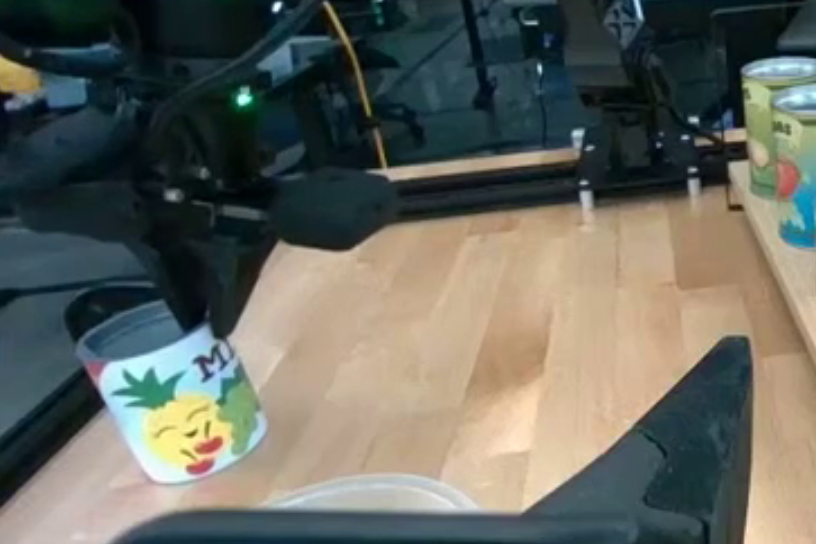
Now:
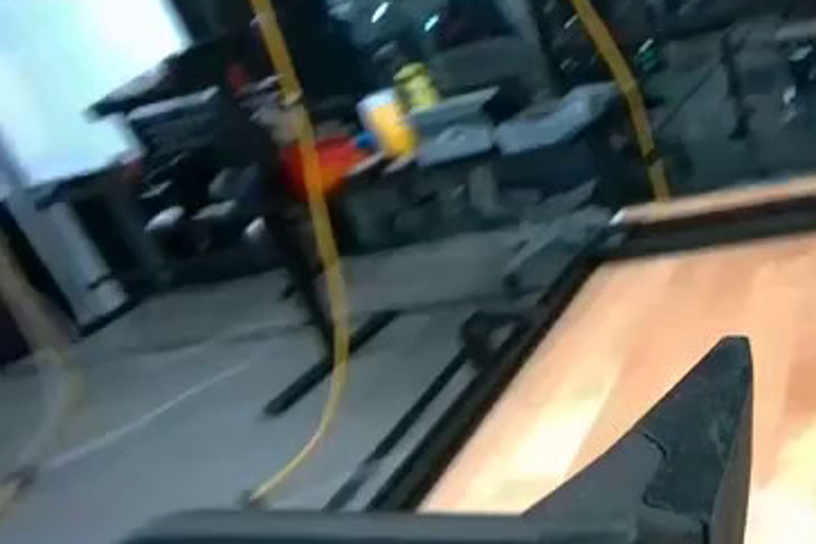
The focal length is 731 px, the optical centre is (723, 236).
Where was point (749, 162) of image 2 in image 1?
[489, 136]
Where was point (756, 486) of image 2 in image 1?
[428, 468]
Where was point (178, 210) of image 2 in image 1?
out of view
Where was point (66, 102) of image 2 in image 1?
out of view
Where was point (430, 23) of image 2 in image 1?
out of view
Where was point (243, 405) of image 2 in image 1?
out of view
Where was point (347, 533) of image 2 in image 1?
on the gripper
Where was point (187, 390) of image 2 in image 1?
out of view
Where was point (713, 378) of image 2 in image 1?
on the gripper
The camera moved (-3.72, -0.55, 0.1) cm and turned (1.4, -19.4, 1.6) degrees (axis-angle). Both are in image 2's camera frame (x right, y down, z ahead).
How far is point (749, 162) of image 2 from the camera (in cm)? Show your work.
Same point in image 1: (489, 136)
Lens distortion: small
Corrected for the turn = (489, 136) rotated by (-1.4, 19.4, -1.6) degrees = (742, 161)
Parallax in x = 742 − 749 = -7 px, too small to triangulate
Estimated depth ≈ 372.7 cm
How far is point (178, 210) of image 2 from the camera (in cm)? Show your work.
Same point in image 1: out of view, so can't triangulate
Estimated depth ≈ 234.1 cm
